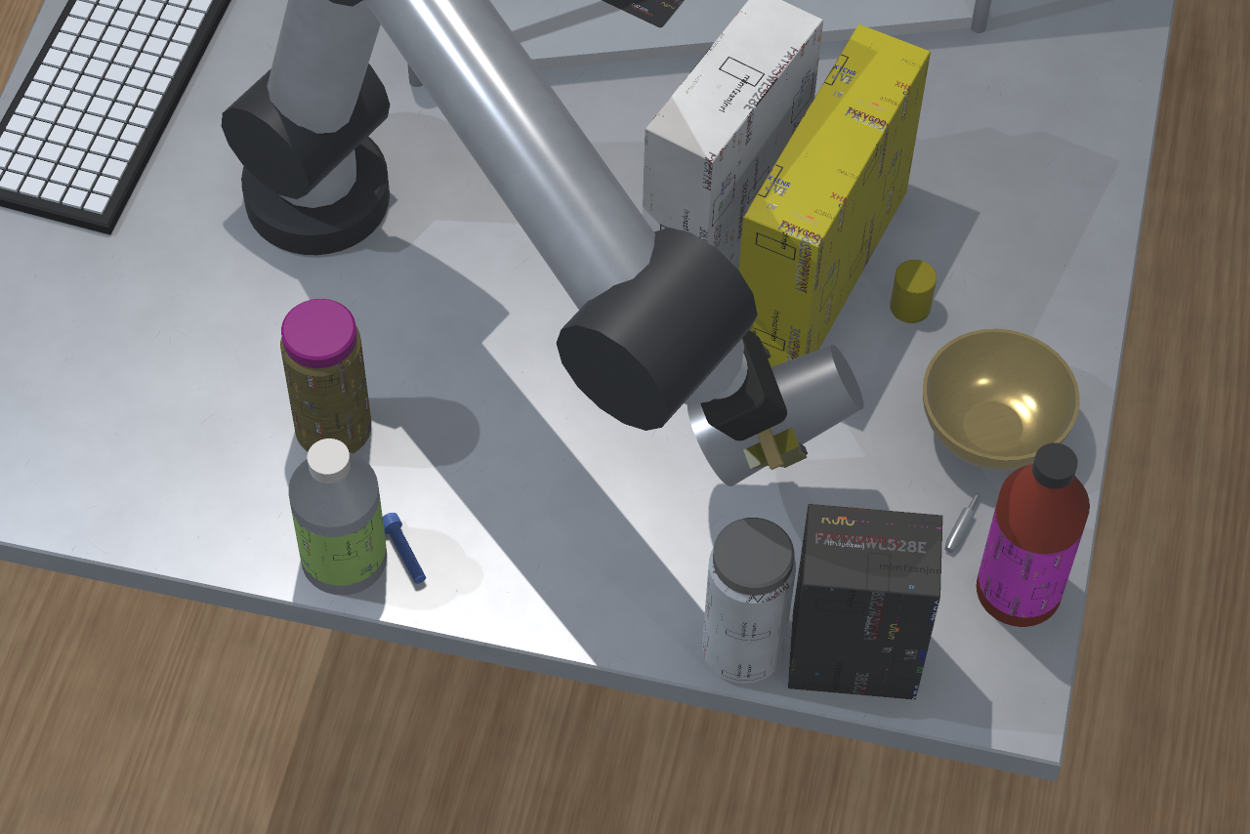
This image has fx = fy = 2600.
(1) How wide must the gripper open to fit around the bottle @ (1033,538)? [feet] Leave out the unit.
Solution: 0.2
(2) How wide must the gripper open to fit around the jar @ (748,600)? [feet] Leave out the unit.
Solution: 0.2
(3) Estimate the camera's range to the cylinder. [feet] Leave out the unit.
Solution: 6.8
